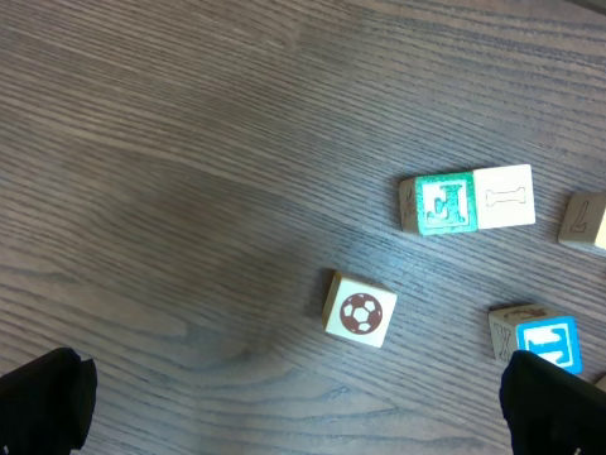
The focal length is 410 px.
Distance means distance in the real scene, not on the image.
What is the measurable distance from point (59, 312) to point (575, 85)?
332mm

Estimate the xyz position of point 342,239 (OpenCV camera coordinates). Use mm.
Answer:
(23, 7, 242)

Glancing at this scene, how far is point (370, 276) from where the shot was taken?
0.798ft

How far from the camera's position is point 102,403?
0.781 ft

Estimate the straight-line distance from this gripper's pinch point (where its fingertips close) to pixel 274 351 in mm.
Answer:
152

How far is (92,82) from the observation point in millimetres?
235

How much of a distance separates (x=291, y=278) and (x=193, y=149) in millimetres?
95

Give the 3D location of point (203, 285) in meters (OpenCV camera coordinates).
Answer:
(-0.059, 0.034, 0.239)

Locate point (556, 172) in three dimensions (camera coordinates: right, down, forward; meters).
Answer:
(0.148, -0.032, 0.246)

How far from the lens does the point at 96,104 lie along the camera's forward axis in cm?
23.5

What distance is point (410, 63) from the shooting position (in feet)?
0.795

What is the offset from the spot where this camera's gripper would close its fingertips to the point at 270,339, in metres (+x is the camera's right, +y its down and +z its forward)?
(-0.014, 0.032, 0.147)

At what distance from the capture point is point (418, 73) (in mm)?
242

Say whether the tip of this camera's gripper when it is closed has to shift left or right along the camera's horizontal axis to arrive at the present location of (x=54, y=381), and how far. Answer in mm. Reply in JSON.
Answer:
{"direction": "left", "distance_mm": 48}

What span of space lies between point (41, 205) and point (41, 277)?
0.141ft

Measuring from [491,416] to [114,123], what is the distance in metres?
0.283

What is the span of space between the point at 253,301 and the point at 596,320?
0.203 metres

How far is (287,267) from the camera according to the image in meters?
0.241

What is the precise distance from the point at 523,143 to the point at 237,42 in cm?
17.7

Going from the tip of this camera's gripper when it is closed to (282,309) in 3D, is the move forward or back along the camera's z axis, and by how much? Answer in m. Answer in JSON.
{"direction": "forward", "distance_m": 0.146}

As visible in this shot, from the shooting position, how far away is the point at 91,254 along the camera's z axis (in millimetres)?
236

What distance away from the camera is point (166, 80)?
237 mm
